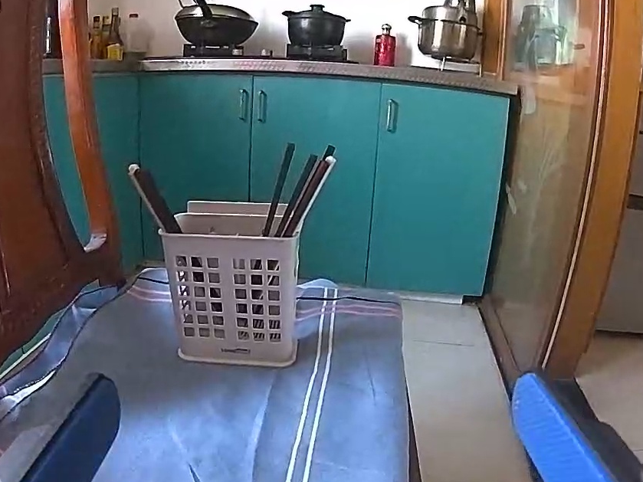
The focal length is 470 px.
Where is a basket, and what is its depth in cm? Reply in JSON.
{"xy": [231, 277], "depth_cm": 47.7}
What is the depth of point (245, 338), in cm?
50.4
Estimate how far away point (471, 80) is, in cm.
139.4
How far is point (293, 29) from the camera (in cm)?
162.7
